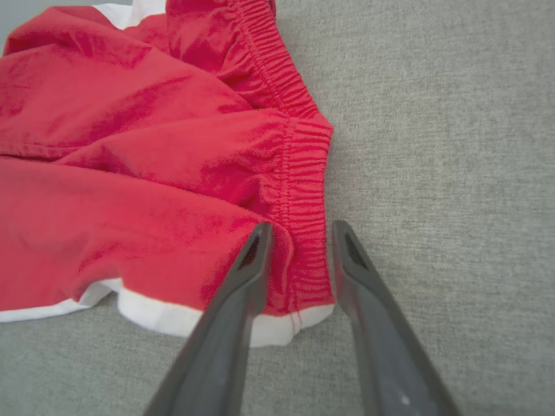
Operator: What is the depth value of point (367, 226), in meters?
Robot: 0.12 m
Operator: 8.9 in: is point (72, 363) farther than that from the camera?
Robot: no
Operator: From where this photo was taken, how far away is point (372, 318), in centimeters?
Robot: 7 cm
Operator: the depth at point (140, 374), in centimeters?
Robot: 14 cm
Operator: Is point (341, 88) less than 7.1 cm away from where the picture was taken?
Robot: no
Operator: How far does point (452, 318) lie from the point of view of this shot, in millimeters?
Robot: 98 mm
